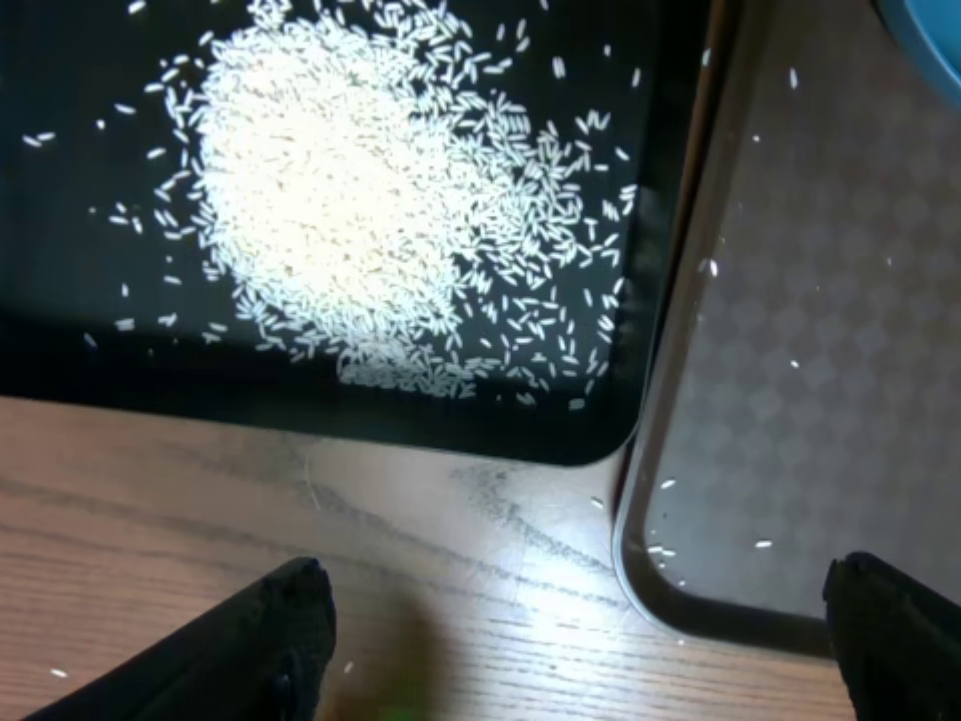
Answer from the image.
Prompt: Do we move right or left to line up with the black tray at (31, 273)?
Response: left

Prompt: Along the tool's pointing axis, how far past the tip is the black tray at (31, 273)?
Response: 16.9 centimeters

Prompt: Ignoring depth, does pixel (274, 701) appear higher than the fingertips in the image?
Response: no

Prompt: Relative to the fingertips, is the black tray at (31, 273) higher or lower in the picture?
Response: higher

